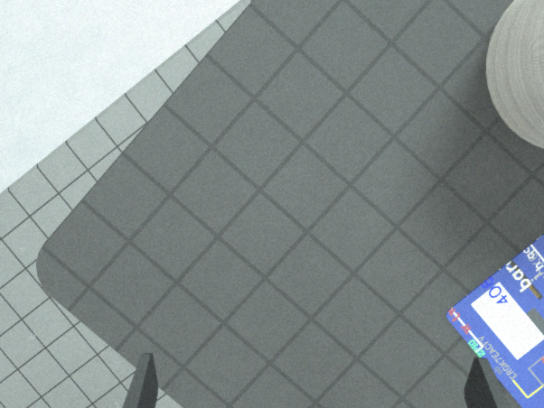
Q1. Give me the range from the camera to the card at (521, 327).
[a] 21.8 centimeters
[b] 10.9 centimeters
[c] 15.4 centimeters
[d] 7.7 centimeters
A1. a

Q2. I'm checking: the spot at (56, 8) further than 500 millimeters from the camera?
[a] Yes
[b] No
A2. a

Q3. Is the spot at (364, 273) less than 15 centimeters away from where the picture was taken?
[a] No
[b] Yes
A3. a

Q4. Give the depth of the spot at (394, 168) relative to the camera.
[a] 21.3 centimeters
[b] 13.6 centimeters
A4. a

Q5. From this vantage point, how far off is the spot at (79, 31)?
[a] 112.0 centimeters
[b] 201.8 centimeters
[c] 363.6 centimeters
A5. a

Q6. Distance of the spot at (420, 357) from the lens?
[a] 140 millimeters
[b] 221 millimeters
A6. b

